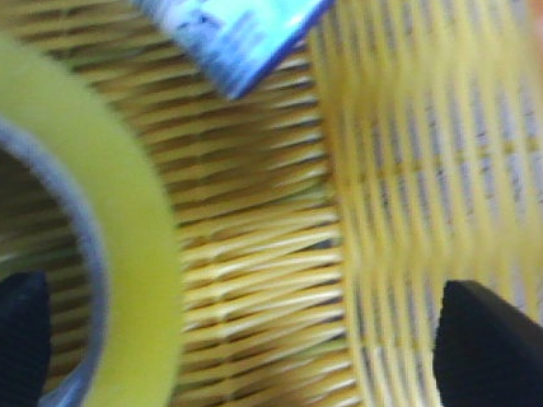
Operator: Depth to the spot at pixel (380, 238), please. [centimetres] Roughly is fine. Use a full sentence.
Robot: The spot at pixel (380, 238) has a depth from the camera of 17 centimetres.
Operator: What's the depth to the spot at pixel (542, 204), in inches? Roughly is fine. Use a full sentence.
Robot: The spot at pixel (542, 204) lies at roughly 5 inches from the camera.
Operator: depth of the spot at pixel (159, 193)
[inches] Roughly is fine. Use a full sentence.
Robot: From where the picture was taken, the spot at pixel (159, 193) is about 5 inches away.
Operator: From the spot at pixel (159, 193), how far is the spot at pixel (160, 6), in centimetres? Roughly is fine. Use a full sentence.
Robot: The spot at pixel (159, 193) and the spot at pixel (160, 6) are 4 centimetres apart.
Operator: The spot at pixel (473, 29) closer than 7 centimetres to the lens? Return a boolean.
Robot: false
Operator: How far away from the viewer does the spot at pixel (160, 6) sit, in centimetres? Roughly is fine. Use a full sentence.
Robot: The camera is separated from the spot at pixel (160, 6) by 14 centimetres.
